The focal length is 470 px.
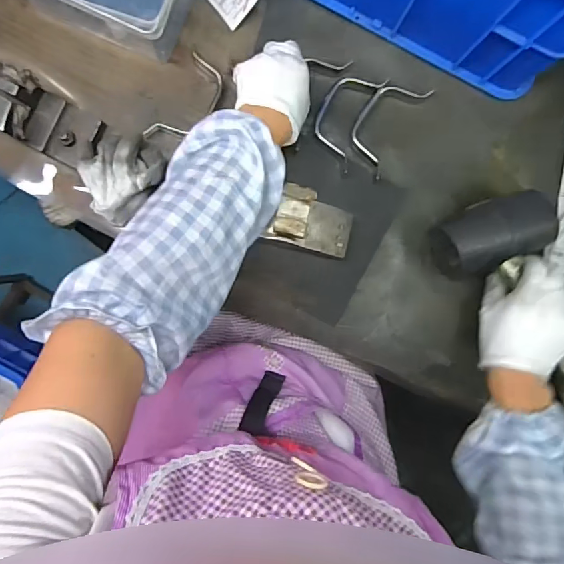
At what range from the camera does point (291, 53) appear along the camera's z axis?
48.3 centimetres

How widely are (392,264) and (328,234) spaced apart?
4.22 inches

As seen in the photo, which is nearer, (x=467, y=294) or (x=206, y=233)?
(x=206, y=233)

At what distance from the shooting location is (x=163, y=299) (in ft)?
1.20

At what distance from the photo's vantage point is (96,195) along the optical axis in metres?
0.47

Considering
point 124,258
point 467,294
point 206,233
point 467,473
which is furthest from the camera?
point 467,294

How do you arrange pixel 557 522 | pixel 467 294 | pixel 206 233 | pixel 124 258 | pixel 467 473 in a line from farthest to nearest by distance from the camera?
pixel 467 294 > pixel 467 473 > pixel 557 522 > pixel 206 233 > pixel 124 258

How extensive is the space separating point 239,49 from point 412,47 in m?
0.20

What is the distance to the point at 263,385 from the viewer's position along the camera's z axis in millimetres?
509

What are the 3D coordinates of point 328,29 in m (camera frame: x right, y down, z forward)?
(0.054, -0.296, 0.552)

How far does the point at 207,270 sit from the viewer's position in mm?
388

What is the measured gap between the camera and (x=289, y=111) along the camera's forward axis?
45.3 cm

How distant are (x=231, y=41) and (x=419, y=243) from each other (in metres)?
0.33

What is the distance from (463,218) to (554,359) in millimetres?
170

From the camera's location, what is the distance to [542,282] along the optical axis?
1.564ft

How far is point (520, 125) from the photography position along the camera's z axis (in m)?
0.57

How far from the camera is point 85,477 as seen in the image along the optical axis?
0.851ft

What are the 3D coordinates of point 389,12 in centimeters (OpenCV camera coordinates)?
(12.2, -30.8, 54.2)

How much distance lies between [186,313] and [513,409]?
1.043 ft

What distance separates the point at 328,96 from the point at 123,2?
235 mm

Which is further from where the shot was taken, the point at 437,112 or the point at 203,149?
the point at 437,112

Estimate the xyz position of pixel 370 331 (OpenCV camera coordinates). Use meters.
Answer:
(0.104, 0.059, 0.560)

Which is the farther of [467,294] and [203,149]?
[467,294]
